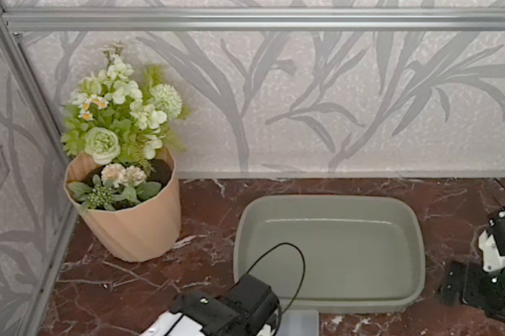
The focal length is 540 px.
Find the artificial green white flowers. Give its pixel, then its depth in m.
(118, 122), 0.919 m
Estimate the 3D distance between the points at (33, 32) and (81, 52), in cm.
8.5
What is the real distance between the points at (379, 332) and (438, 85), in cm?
51.2
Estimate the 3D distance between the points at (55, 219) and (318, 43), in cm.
68.9
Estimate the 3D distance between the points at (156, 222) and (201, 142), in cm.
30.2
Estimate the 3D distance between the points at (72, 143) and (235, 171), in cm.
45.3
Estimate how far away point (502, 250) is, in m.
0.72
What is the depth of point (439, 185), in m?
1.22
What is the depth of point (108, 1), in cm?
95.8
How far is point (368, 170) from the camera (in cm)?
124.7
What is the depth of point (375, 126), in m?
1.18
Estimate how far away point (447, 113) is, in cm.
115.3
